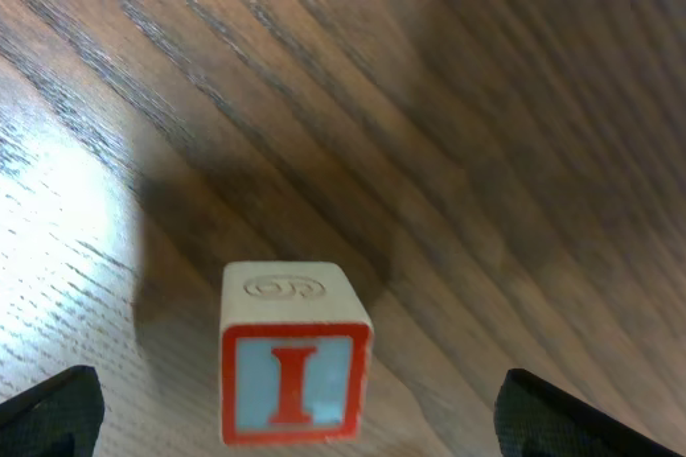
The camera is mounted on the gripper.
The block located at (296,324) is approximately 1.1 inches in width.
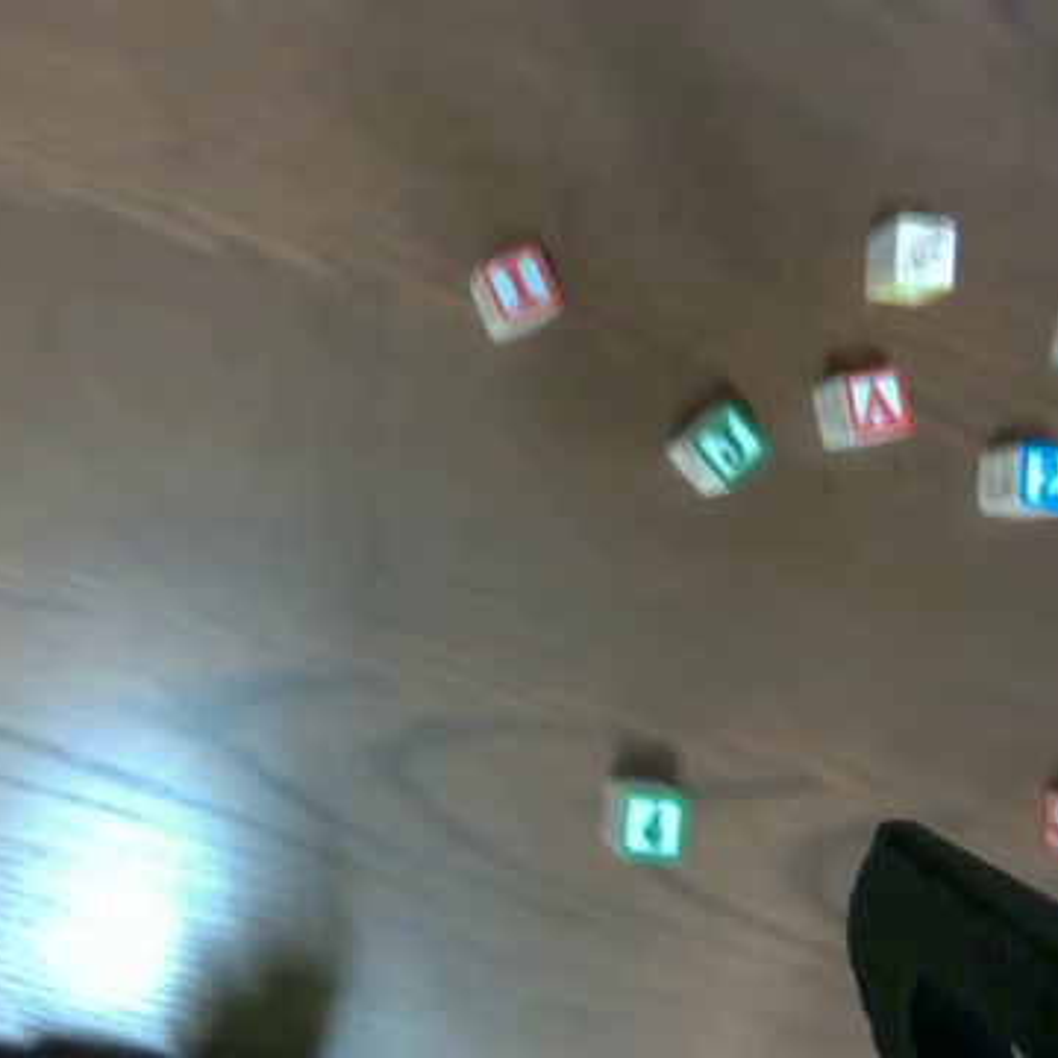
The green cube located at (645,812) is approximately 1.4 inches in width.
